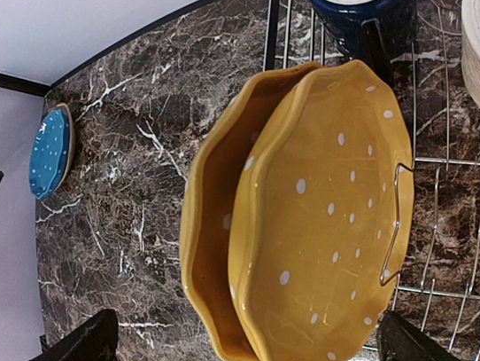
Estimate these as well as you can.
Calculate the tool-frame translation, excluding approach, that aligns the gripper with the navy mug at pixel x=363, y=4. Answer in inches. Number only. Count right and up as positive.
[+3.0, +4.7]

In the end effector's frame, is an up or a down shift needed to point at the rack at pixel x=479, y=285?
down

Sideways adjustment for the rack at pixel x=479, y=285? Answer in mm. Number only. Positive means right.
+207

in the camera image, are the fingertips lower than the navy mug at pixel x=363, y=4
Yes

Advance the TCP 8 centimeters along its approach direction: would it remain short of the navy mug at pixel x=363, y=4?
Yes

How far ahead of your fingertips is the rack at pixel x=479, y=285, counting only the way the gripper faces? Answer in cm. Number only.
8.3

